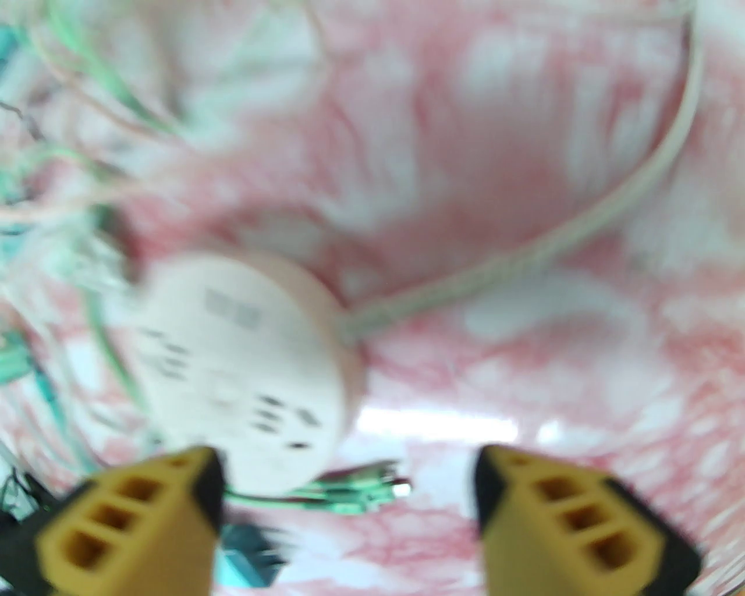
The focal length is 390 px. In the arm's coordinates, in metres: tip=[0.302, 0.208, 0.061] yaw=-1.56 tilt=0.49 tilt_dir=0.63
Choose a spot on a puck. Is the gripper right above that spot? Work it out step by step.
Puck: pixel (244, 373)
Going straight down, the gripper lands at: (401, 395)
Offset right in the picture ≈ -0.051 m
Offset up in the picture ≈ 0.013 m
Picture right, in the arm's axes = (cos(yaw), sin(yaw)) = (cos(-1.56), sin(-1.56)) = (0.011, -1.000)
Picture up, in the arm's axes = (-sin(yaw), cos(yaw)) = (1.000, 0.011)
Move = offset right * picture right + offset up * picture up = -0.051 * (0.011, -1.000) + 0.013 * (1.000, 0.011) = (0.012, 0.051) m
New position = tip + move = (0.302, 0.208) + (0.012, 0.051) = (0.314, 0.259) m
Length of the move = sqrt(0.012^2 + 0.051^2) = 0.052 m
Lined up (within 0.02 m)? 0.052 >= 0.02, so no
